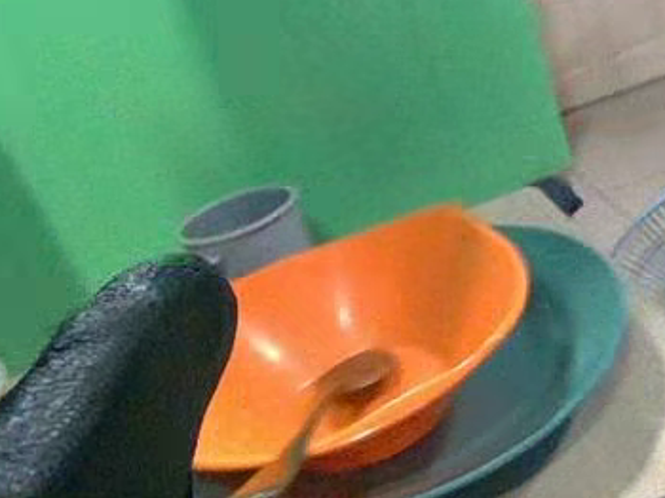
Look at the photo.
Question: How far off is pixel x=76, y=170 from the orange bowl near x=365, y=314, in m?
Answer: 0.254 m

Question: Give me the depth of pixel x=626, y=497. (in m)
Answer: 0.277 m

Question: Give me the depth of the orange bowl near x=365, y=314. (in m)
Answer: 0.423 m

Question: farther from camera: pixel x=202, y=379 or pixel x=200, y=54?
Answer: Pixel x=200, y=54

Question: Measure pixel x=200, y=54 to pixel x=173, y=156, straight line. (in m)
Answer: 0.074 m

Question: Tell me the distance from the viewpoint to pixel x=173, y=156. (in m)
Answer: 0.560 m

Question: Give the 3D distance separating pixel x=202, y=379 and pixel x=90, y=86. (in m)
Answer: 0.490 m

Question: For this image, determine the depth of pixel x=76, y=170. (in m)
Answer: 0.559 m

